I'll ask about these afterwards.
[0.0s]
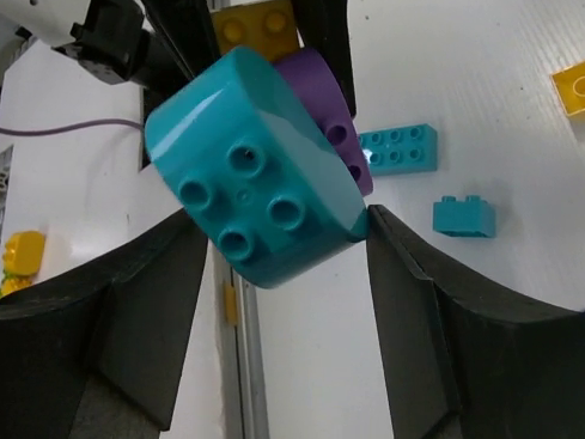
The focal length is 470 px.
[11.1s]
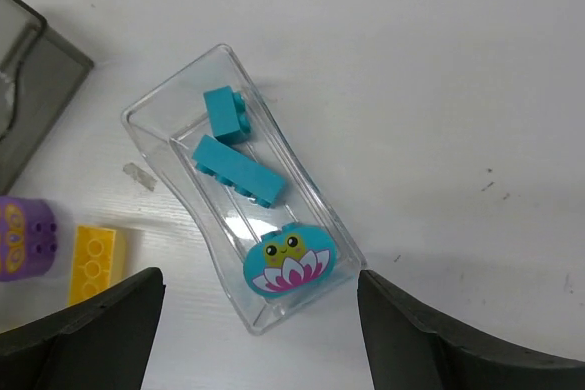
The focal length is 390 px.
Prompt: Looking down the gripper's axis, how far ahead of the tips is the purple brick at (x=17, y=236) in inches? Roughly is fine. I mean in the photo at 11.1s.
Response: Approx. 4 inches

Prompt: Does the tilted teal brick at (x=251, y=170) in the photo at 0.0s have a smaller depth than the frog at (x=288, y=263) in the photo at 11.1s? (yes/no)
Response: Yes

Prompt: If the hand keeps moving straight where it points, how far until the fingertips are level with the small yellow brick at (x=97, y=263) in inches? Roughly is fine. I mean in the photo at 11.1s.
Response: Approx. 3 inches

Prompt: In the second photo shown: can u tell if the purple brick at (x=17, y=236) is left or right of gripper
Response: Left

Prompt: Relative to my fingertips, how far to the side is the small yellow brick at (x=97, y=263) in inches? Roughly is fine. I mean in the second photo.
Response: Left: 5 inches

